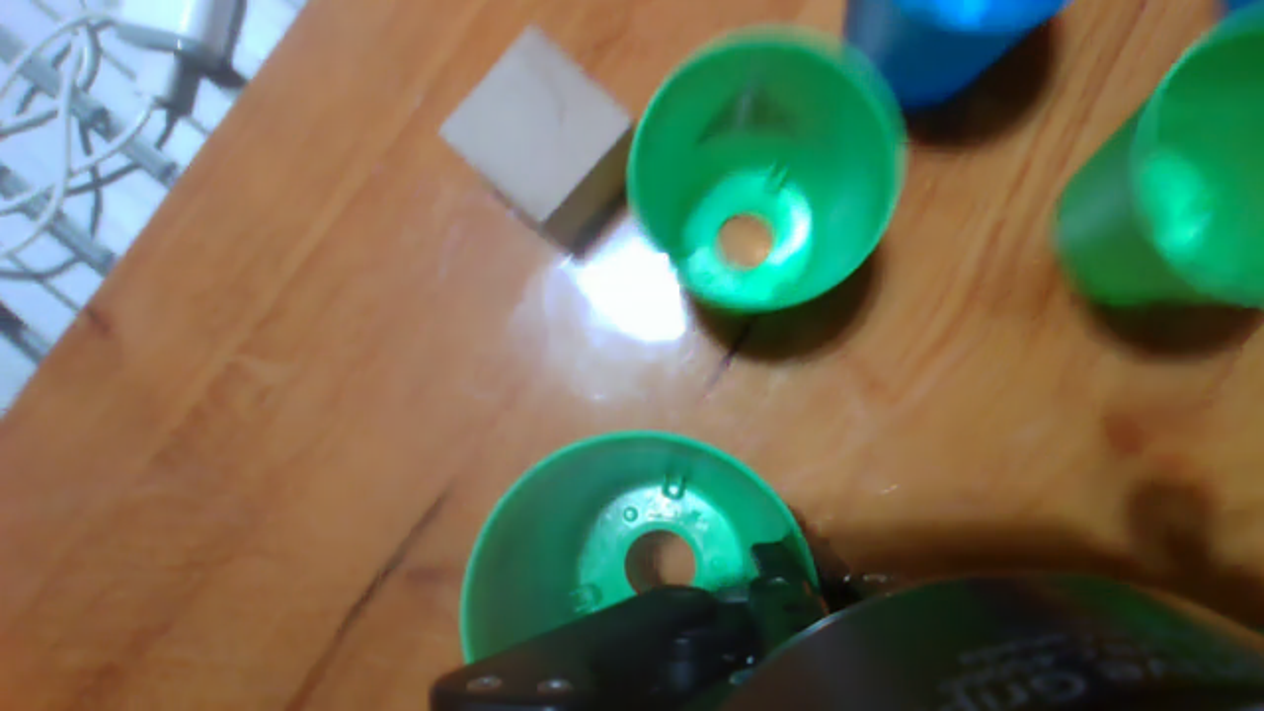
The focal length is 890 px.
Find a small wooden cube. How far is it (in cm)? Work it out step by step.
Location: (538, 127)
Edge pixels: (483, 79), (614, 199)
Size in the image = √((614 − 483)² + (199 − 79)²) = 178 px
Physical size ≈ 6.5 cm
Distance from the camera = focal length × physical size ÷ size in the image = 890 × 6.5 ÷ 178 = 32.5 cm
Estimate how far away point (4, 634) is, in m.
0.362
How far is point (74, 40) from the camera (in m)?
0.369
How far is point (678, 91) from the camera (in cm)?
26.1
